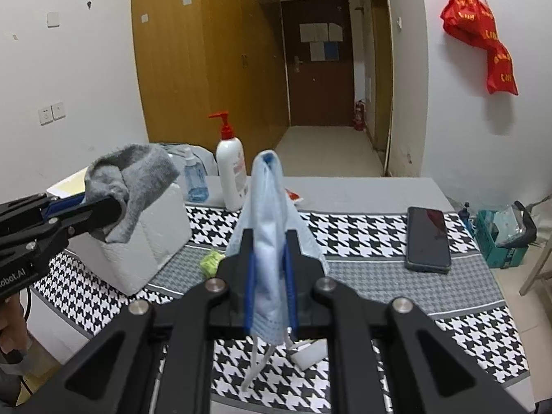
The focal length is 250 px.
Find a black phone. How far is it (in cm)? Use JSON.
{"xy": [428, 239], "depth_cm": 34.6}
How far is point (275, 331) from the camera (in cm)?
9.7
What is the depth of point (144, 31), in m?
1.42
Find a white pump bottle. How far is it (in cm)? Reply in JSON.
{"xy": [232, 175], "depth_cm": 48.8}
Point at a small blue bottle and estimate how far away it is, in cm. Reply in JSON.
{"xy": [195, 180], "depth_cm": 55.7}
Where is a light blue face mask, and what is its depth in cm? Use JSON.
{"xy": [269, 204], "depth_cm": 10.7}
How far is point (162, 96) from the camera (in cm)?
159.9
